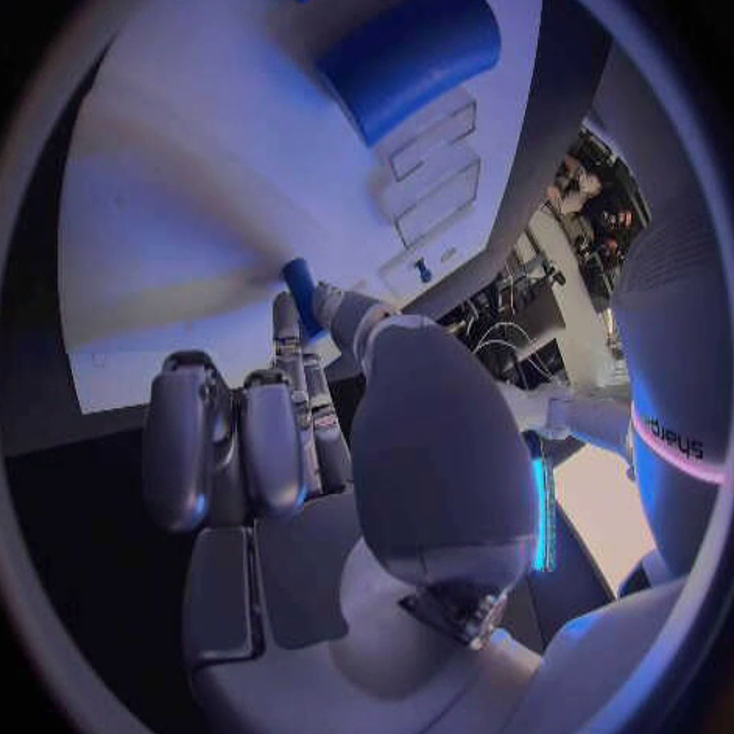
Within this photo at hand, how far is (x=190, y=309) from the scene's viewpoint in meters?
0.11

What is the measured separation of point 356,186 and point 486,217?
0.20m

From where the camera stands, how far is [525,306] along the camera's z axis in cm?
128.9

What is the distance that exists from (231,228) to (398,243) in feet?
0.47

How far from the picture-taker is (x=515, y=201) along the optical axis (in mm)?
207

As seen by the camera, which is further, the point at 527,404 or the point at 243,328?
the point at 527,404

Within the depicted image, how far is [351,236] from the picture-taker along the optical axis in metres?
0.14

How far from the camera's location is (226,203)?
0.238ft

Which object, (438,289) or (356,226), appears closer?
(356,226)

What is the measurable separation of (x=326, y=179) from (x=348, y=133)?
2.3 centimetres

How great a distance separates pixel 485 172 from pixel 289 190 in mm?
163

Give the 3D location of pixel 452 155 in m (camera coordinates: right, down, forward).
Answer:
(0.051, -0.099, 0.094)

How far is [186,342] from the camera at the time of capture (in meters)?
0.13

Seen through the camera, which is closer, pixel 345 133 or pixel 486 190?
pixel 345 133

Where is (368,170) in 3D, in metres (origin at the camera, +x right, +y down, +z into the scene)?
(0.002, -0.090, 0.100)

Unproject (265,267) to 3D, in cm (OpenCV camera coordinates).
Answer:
(-6.6, -5.3, 12.2)

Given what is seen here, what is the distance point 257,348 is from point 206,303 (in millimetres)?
95

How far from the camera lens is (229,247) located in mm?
93

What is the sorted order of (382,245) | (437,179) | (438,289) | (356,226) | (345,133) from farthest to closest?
1. (438,289)
2. (382,245)
3. (356,226)
4. (437,179)
5. (345,133)

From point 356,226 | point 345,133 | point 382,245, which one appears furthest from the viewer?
point 382,245

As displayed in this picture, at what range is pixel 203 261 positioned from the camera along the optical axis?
0.289 ft

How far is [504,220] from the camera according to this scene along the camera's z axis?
0.24 meters

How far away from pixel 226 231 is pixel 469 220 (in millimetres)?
231
